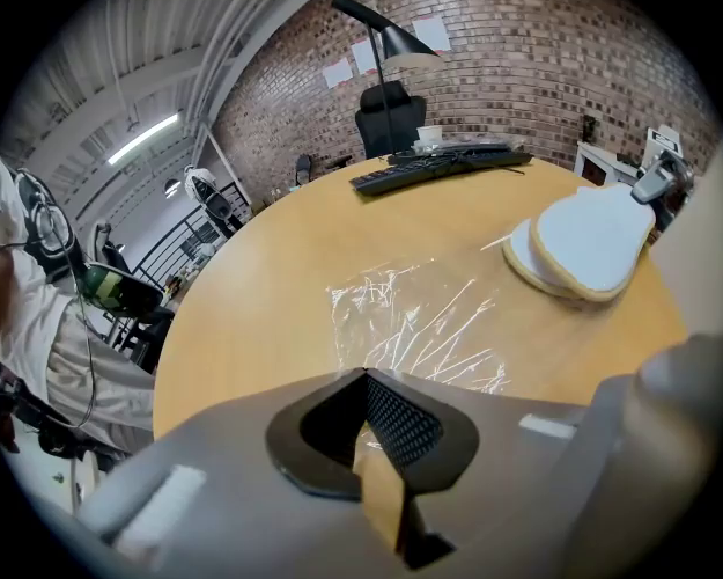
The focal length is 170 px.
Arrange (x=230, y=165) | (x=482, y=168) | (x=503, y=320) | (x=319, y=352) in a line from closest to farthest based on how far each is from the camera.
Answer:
(x=503, y=320), (x=319, y=352), (x=482, y=168), (x=230, y=165)

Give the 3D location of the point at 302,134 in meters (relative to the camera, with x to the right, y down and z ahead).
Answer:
(-0.736, -1.913, 1.669)

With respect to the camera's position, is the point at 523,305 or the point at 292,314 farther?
the point at 292,314

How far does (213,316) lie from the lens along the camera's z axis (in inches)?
9.00

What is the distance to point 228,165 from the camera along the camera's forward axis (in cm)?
278.6

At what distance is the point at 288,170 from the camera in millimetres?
2289

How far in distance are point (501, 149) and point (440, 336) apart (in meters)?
0.48

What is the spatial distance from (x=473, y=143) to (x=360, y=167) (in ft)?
1.23

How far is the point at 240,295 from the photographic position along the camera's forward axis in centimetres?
23.6

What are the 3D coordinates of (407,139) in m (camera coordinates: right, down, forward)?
(0.312, -1.013, 0.936)

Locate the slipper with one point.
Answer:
(584, 241)

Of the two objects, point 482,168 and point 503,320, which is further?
point 482,168

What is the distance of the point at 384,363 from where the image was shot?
11.9 centimetres

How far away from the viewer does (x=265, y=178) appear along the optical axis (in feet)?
8.92

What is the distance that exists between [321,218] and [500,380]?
34.6cm

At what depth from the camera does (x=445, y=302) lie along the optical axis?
0.13 m

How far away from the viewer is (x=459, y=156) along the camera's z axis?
0.882 feet

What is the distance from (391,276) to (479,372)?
110mm

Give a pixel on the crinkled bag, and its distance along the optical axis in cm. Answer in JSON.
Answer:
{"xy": [423, 322], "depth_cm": 12.7}
